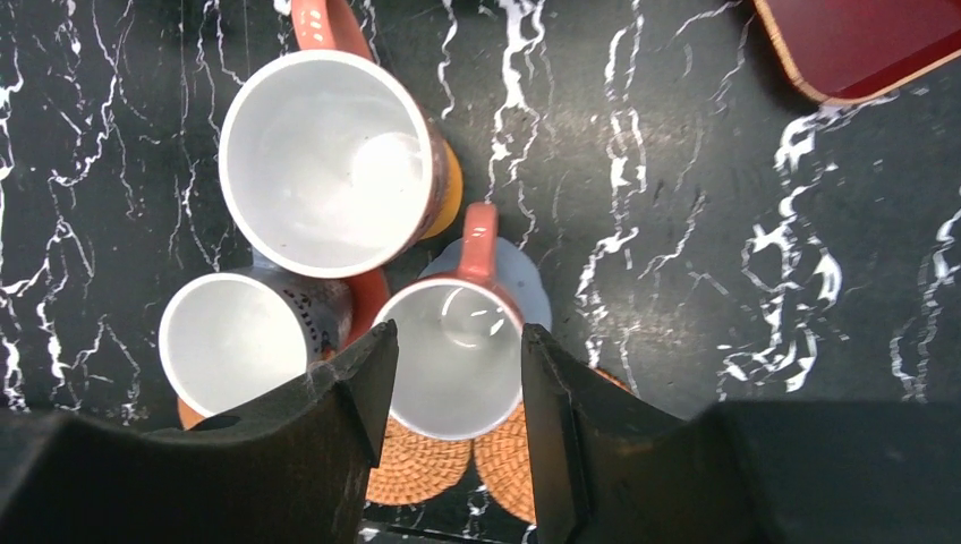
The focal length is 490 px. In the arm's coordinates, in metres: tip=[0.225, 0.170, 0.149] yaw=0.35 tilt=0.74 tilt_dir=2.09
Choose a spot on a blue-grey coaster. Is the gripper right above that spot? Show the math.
Blue-grey coaster: at (524, 283)
Where the gripper would land: (500, 274)
Error right in the image ~ 0.013 m
Error up in the image ~ -0.006 m
Image right, in the arm's axes = (cos(yaw), sin(yaw)) = (cos(0.35), sin(0.35)) = (0.939, 0.343)
Image up, in the arm's axes = (-sin(yaw), cos(yaw)) = (-0.343, 0.939)
Move = error right * image right + error up * image up = 0.013 * (0.939, 0.343) + (-0.006) * (-0.343, 0.939) = (0.014, -0.001) m
Goal = tip + move = (0.225, 0.170) + (0.014, -0.001) = (0.239, 0.169) m
Length of the move = sqrt(0.014**2 + (-0.001)**2) = 0.014 m
Lined up (within 0.02 m)? 0.014 < 0.02, so yes
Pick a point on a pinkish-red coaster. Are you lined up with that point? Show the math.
Pinkish-red coaster: at (363, 297)
Where the gripper would land: (500, 274)
Error right in the image ~ -0.082 m
Error up in the image ~ -0.015 m
Image right, in the arm's axes = (cos(yaw), sin(yaw)) = (cos(0.35), sin(0.35)) = (0.939, 0.343)
Image up, in the arm's axes = (-sin(yaw), cos(yaw)) = (-0.343, 0.939)
Move = error right * image right + error up * image up = -0.082 * (0.939, 0.343) + (-0.015) * (-0.343, 0.939) = (-0.072, -0.042) m
Goal = tip + move = (0.225, 0.170) + (-0.072, -0.042) = (0.153, 0.128) m
Length of the move = sqrt((-0.072)**2 + (-0.042)**2) = 0.083 m
Lined up (within 0.02 m)? 0.083 >= 0.02, so no
